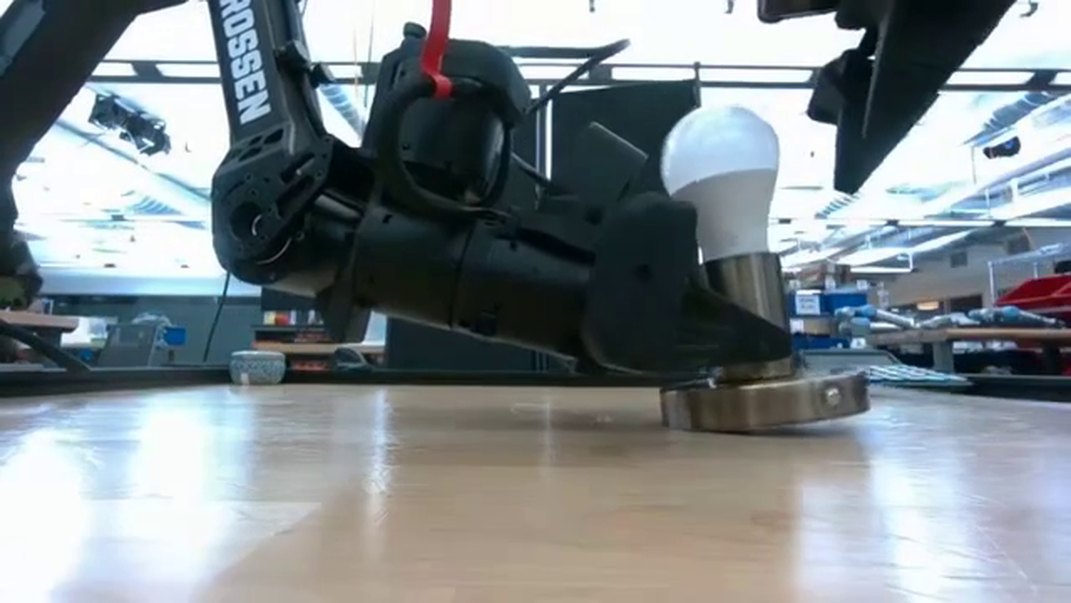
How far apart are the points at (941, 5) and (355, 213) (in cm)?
29.3
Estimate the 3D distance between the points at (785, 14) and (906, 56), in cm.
10.2
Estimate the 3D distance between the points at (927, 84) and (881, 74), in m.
0.018
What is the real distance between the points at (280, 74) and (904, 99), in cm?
30.0
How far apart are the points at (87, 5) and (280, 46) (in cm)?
15.9
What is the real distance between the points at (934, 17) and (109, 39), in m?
0.478
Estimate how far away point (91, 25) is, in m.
0.353
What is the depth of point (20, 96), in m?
0.352
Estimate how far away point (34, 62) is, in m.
0.345
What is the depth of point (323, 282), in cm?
28.8
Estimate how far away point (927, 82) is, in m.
0.231
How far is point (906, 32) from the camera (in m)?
0.234
